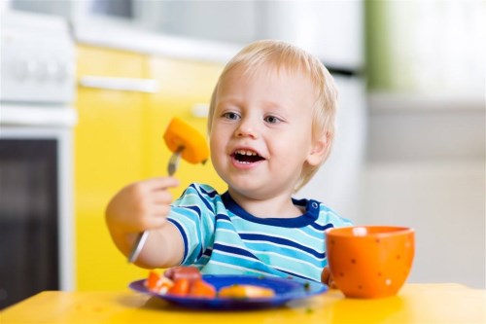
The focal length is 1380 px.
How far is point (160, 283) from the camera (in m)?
1.214
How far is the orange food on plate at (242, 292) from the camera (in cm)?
118.0
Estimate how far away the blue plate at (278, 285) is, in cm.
121.0
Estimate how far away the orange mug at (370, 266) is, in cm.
126.1
